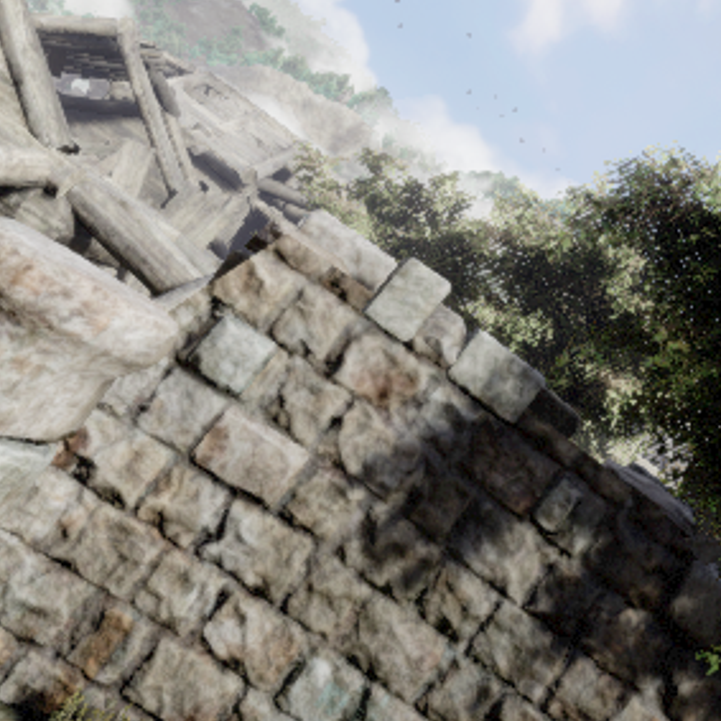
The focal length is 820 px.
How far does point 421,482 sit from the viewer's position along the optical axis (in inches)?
198

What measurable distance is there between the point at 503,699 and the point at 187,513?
7.21 ft

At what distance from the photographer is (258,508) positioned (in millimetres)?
4939

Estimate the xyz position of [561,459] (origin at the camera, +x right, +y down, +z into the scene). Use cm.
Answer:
(128, 61, 509)

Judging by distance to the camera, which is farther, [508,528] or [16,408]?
[508,528]

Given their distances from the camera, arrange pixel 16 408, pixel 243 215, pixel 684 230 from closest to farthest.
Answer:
pixel 16 408 → pixel 684 230 → pixel 243 215

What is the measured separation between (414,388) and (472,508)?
2.67 ft

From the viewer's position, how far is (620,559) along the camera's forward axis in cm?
513

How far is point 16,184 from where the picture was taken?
27.6ft

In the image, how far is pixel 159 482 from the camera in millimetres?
4884

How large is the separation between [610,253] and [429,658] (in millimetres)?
12721

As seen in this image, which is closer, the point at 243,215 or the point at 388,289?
the point at 388,289

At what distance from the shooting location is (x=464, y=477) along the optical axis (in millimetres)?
5054

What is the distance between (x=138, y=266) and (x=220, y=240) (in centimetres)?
1393

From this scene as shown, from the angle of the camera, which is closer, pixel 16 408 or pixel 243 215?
pixel 16 408

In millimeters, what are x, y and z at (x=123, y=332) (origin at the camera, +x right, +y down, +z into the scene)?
(-617, -85, 2254)

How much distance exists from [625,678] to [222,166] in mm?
23604

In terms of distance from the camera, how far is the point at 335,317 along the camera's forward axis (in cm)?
495

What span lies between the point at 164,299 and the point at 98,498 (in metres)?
2.68

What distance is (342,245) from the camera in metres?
5.36

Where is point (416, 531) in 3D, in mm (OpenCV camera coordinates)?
(365, 1005, 5034)

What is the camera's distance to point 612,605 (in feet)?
16.9

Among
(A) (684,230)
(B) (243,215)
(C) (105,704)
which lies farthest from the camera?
(B) (243,215)
